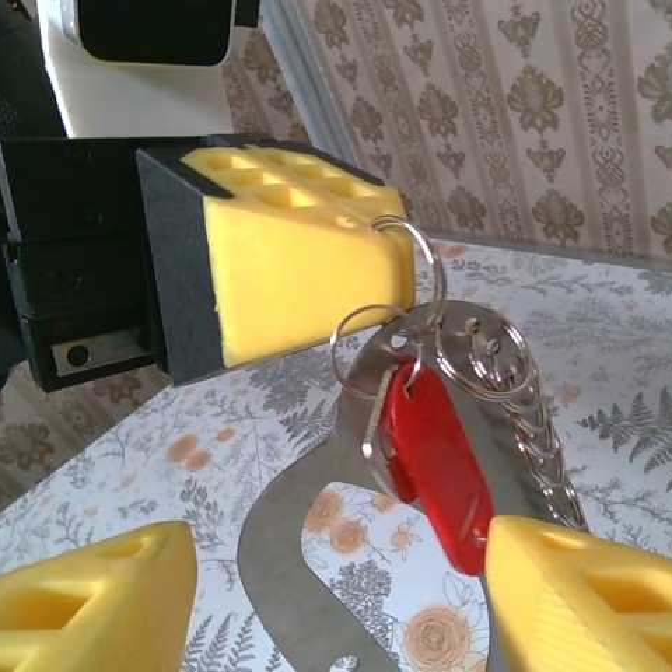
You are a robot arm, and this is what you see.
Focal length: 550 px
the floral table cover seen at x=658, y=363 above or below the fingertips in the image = above
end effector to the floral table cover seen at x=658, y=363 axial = 0.31 metres
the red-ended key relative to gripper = 0.02 metres right / 0.01 metres up / 0.02 metres forward
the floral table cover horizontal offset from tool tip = 0.26 metres right
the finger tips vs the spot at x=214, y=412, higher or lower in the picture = lower
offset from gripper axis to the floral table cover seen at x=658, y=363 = 0.26 metres right / 0.13 metres down
